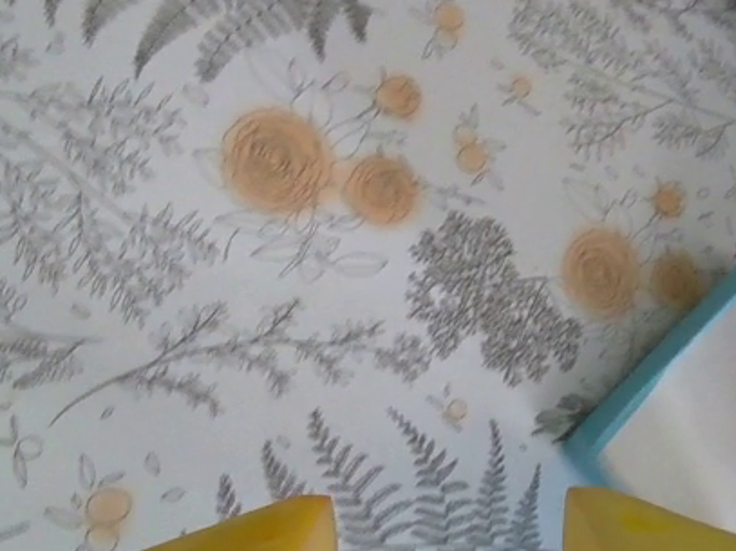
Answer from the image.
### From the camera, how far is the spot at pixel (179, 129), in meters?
0.254 m

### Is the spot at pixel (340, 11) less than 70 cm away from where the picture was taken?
Yep

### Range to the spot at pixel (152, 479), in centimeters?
23.8 cm

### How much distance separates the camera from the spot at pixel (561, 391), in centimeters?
29.0 cm

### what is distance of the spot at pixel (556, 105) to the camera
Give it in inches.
12.1 in

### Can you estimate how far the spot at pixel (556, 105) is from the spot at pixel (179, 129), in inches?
6.3 in

